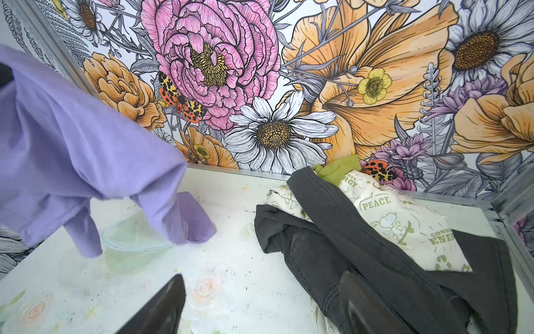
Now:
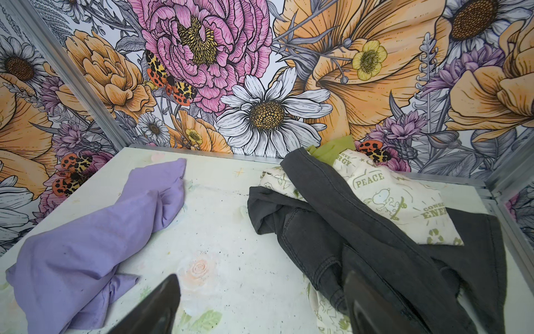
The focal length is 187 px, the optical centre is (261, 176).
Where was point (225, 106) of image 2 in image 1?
[233, 124]
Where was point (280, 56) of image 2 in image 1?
[288, 80]
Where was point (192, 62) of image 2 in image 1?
[203, 84]
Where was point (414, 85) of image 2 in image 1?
[419, 110]
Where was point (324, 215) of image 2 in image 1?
[332, 239]
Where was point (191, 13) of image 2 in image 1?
[204, 40]
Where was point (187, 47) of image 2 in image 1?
[198, 70]
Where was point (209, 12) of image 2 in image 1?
[220, 40]
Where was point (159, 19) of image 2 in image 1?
[173, 45]
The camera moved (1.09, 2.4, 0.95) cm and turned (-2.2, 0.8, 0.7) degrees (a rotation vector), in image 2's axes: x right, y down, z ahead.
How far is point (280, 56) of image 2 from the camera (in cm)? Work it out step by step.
Same point in image 1: (288, 80)
Lens distortion: small, but non-square pixels can throw off triangulation
Estimated depth ≈ 40.9 cm
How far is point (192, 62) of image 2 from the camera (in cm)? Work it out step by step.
Same point in image 1: (203, 84)
Lens distortion: small, but non-square pixels can throw off triangulation
Estimated depth ≈ 47.9 cm
